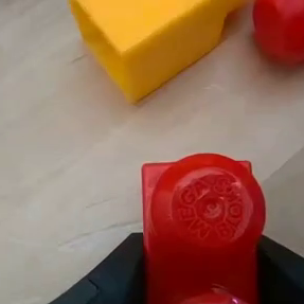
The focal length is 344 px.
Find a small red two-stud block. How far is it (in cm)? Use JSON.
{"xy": [204, 249], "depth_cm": 7.6}
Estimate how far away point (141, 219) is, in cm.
11.1
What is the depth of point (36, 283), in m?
0.109
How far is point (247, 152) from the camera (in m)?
0.115
